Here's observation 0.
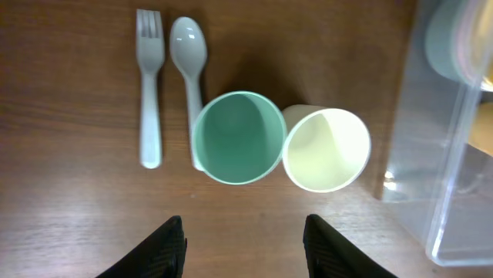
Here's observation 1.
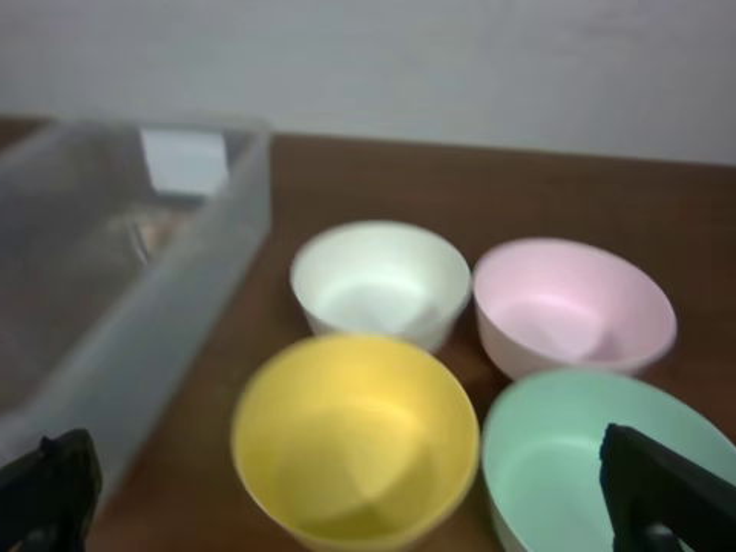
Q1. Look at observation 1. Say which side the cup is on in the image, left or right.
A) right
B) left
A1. A

